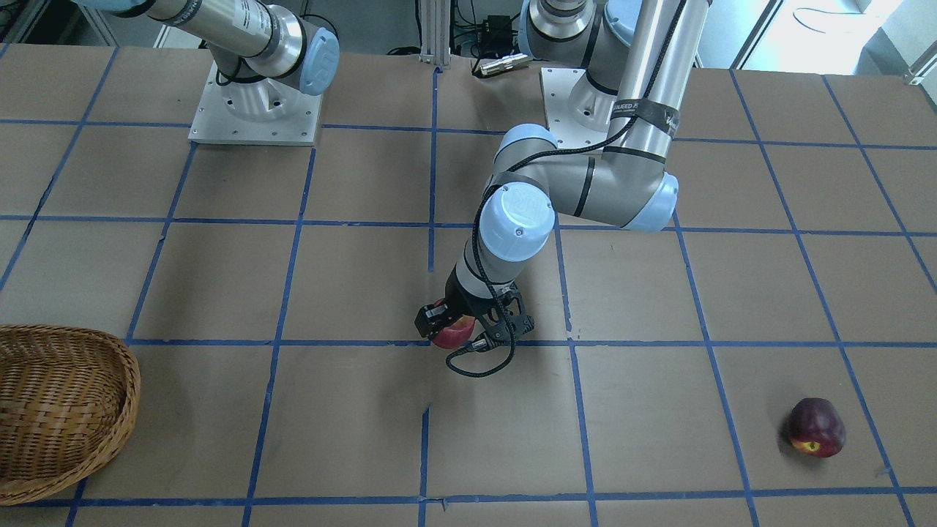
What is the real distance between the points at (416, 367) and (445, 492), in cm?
19.3
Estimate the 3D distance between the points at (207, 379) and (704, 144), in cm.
106.7
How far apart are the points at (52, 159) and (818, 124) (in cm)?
162.3
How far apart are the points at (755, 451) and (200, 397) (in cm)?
86.8
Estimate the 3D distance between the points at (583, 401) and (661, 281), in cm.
28.3
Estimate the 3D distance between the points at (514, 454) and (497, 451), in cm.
2.6
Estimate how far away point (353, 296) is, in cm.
89.2
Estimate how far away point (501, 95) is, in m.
1.14
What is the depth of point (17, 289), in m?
0.86
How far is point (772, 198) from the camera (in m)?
1.04
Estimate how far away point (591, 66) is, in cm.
99.0
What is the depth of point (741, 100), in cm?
118.0
